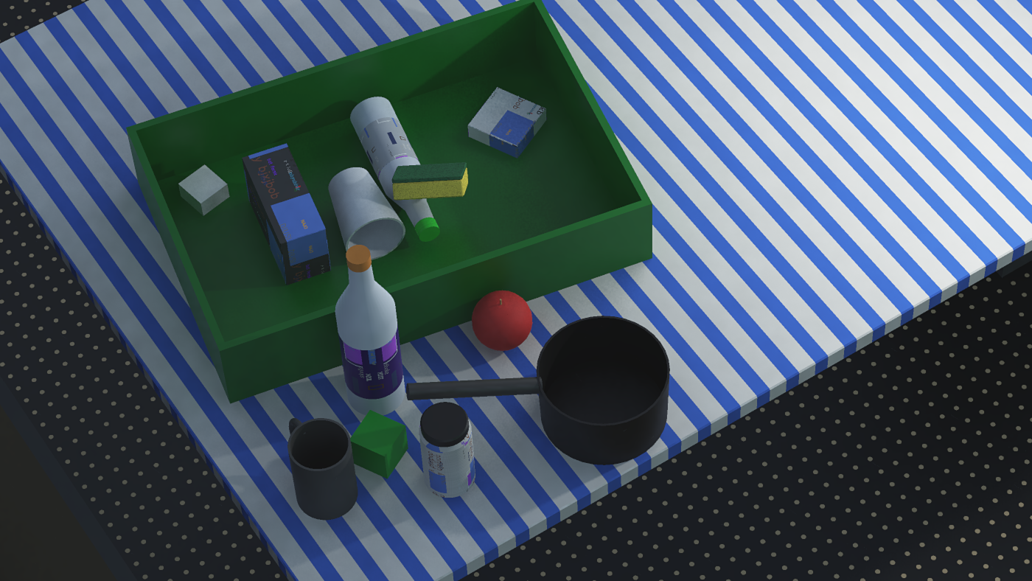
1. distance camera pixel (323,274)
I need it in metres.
approx. 4.04m
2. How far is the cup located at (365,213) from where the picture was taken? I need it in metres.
approx. 4.00m
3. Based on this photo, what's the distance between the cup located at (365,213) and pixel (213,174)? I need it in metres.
approx. 0.25m
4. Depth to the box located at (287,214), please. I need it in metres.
approx. 3.99m
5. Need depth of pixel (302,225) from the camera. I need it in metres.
approx. 3.98m
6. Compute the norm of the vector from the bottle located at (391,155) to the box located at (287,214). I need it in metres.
approx. 0.18m
